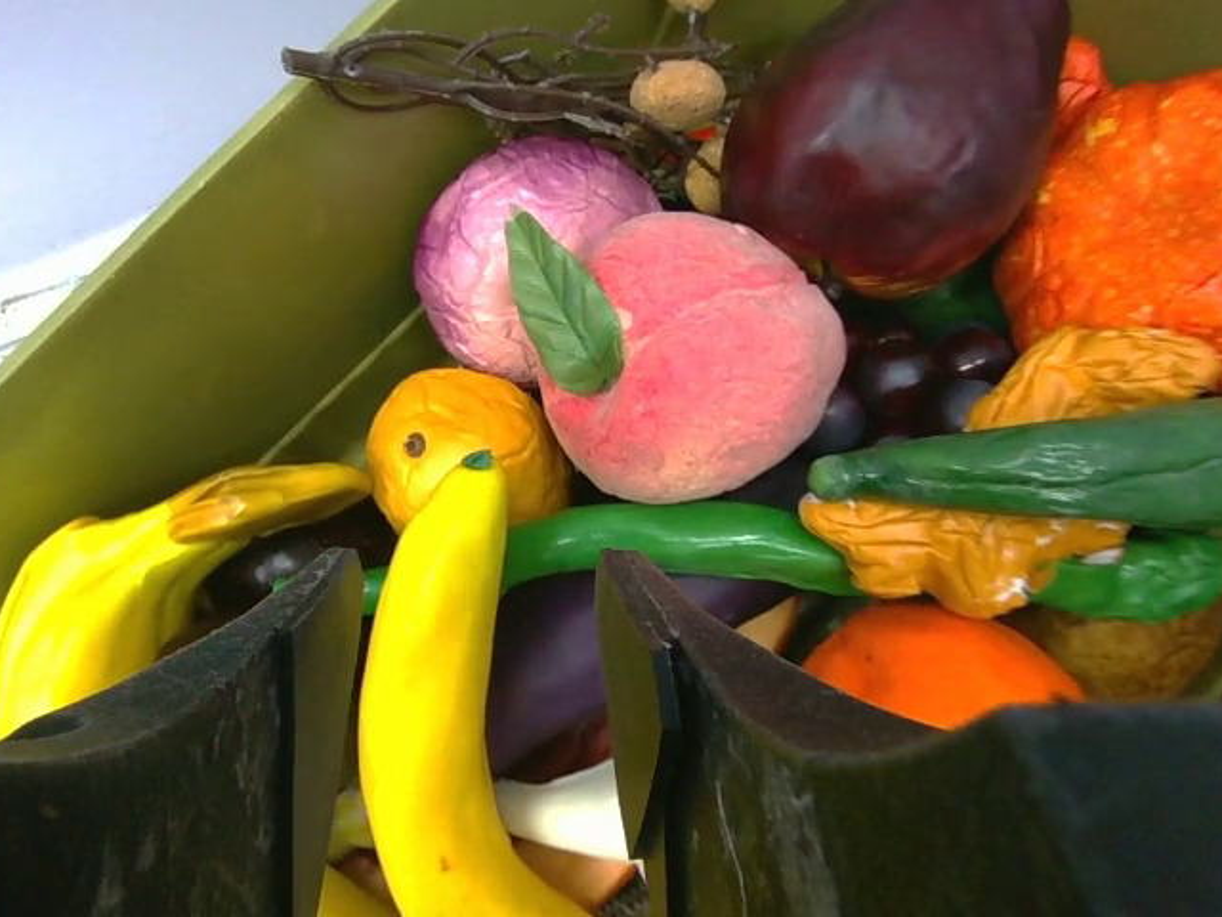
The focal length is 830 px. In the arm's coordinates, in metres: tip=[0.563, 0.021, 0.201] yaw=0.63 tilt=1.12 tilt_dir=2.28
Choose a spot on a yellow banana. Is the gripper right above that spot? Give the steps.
Yellow banana: at (109, 577)
Going straight down, the gripper lands at: (545, 600)
Offset right in the image ≈ -0.106 m
Offset up in the image ≈ 0.006 m
Image right, in the arm's axes = (cos(yaw), sin(yaw)) = (cos(0.63), sin(0.63)) = (0.808, 0.589)
Image up, in the arm's axes = (-sin(yaw), cos(yaw)) = (-0.589, 0.808)
Move = offset right × image right + offset up × image up = -0.106 × (0.808, 0.589) + 0.006 × (-0.589, 0.808) = (-0.089, -0.058) m
Target = tip + move = (0.563, 0.021) + (-0.089, -0.058) = (0.474, -0.037) m
Distance to move = √((-0.089)² + (-0.058)²) = 0.106 m
Lined up (within 0.02 m)? 0.106 ≥ 0.02, so no
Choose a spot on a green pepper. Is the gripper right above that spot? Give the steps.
Green pepper: at (1156, 581)
Going straight down, the gripper lands at: (545, 600)
Offset right in the image ≈ 0.151 m
Offset up in the image ≈ 0.000 m
Image right, in the arm's axes = (cos(yaw), sin(yaw)) = (cos(0.63), sin(0.63)) = (0.808, 0.589)
Image up, in the arm's axes = (-sin(yaw), cos(yaw)) = (-0.589, 0.808)
Move = offset right × image right + offset up × image up = 0.151 × (0.808, 0.589) + 0.000 × (-0.589, 0.808) = (0.122, 0.089) m
Target = tip + move = (0.563, 0.021) + (0.122, 0.089) = (0.685, 0.110) m
Distance to move = √(0.122² + 0.089²) = 0.151 m
Lined up (within 0.02 m)? 0.151 ≥ 0.02, so no
